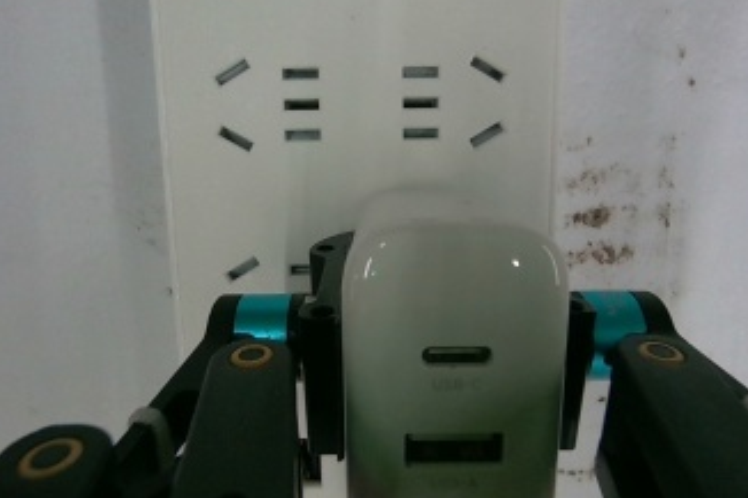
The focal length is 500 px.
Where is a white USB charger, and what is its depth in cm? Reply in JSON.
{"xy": [448, 372], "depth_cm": 6.9}
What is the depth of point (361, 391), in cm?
7.1
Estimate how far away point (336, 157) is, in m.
0.107
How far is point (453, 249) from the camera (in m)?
0.069
